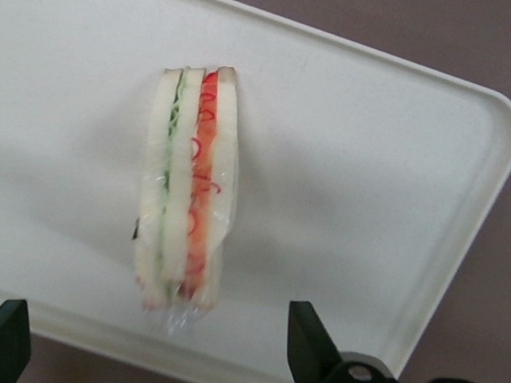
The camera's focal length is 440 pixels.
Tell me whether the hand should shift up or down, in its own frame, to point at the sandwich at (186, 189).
up
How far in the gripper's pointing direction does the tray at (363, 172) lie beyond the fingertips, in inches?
5.4
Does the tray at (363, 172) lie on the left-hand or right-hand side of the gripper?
right
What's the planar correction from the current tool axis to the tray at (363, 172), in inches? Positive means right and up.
[5.0, 1.0]
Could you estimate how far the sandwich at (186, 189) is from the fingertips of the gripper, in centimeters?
8.3
